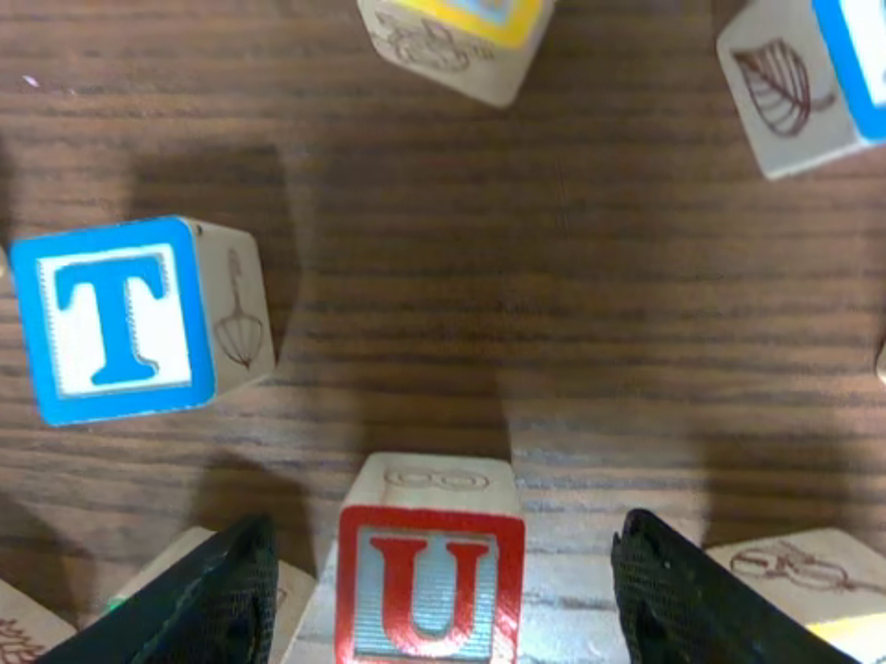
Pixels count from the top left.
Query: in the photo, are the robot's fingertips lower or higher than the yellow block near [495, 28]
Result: Lower
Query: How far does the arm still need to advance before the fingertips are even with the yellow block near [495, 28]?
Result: 3.0 centimeters
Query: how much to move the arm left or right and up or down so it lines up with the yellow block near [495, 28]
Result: Right by 0.9 centimeters and up by 7.4 centimeters
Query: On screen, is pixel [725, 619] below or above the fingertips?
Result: Below
